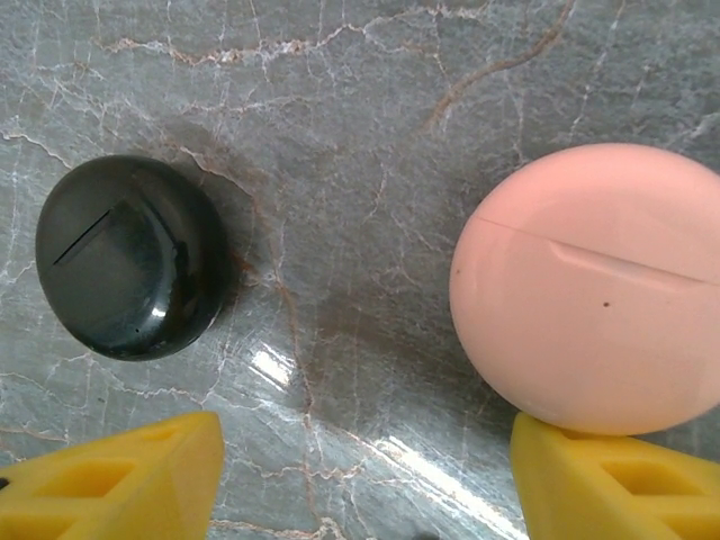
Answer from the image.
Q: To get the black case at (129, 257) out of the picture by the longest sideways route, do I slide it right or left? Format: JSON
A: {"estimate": "right"}
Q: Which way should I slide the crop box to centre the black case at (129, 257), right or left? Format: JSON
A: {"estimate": "left"}
